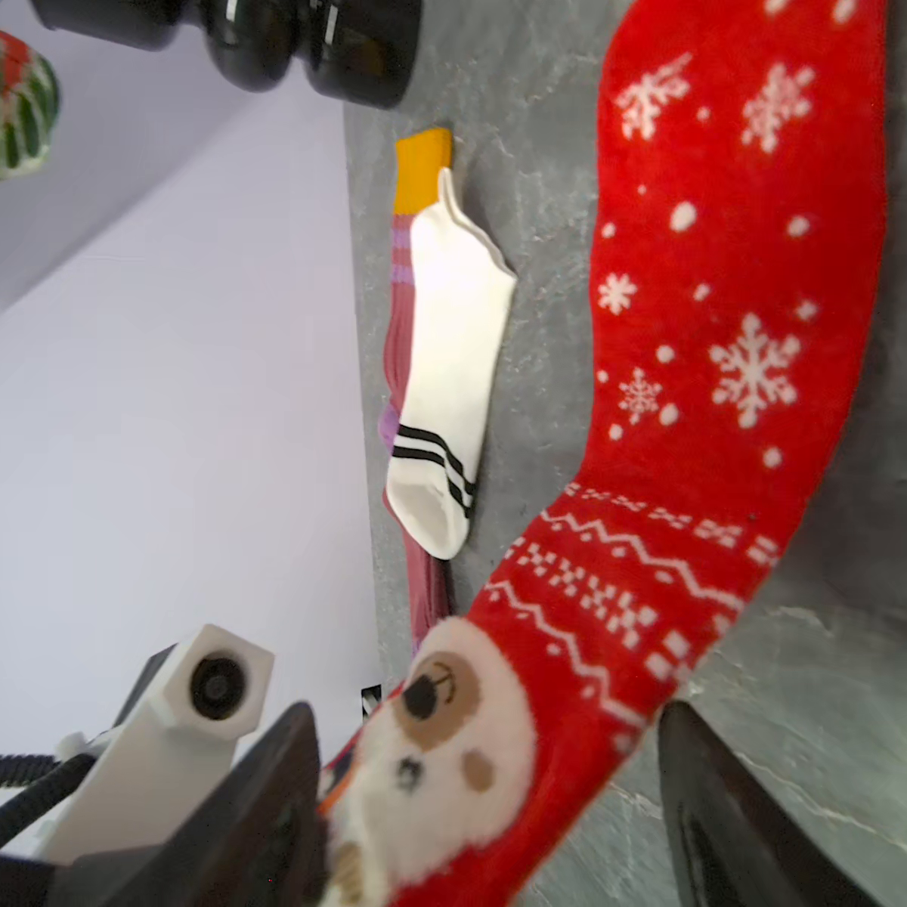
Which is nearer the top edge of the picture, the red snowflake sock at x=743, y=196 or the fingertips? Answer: the red snowflake sock at x=743, y=196
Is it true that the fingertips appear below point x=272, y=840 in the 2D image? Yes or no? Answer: no
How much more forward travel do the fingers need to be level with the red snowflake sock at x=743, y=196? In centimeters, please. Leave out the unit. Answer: 6.2
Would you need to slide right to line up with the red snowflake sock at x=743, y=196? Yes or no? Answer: yes
